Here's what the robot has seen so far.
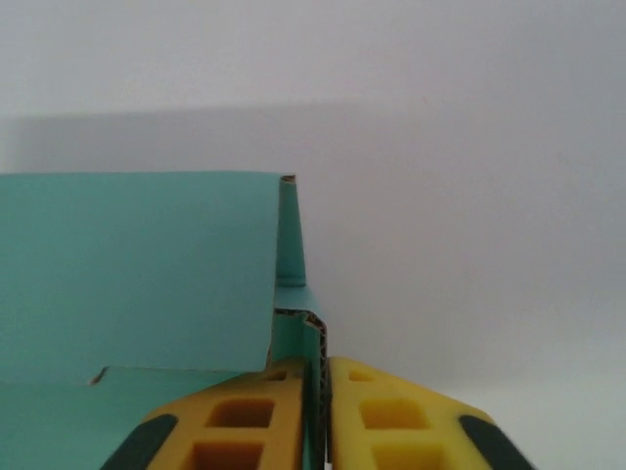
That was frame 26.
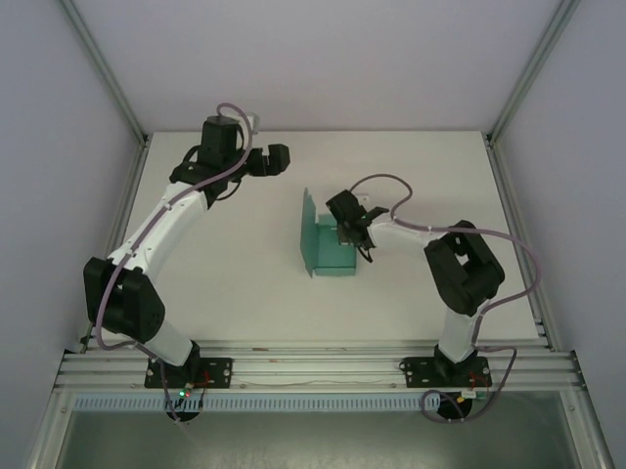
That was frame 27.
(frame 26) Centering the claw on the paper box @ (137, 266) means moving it 38 mm left and 33 mm up.
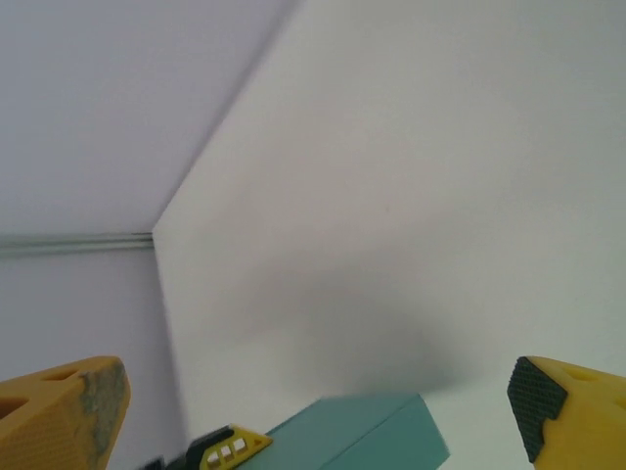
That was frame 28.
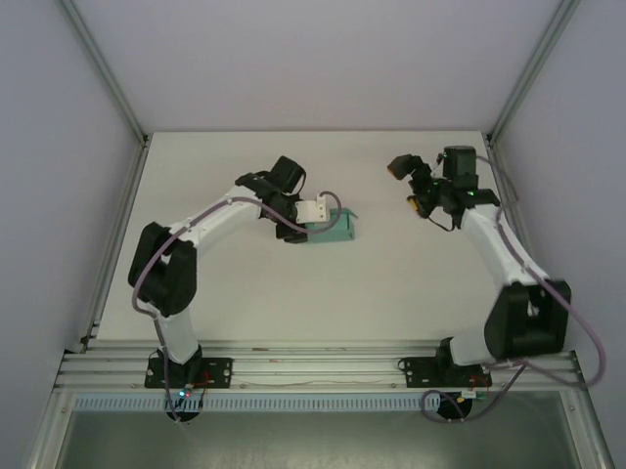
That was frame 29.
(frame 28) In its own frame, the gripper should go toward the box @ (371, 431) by 33 mm right and 132 mm down.
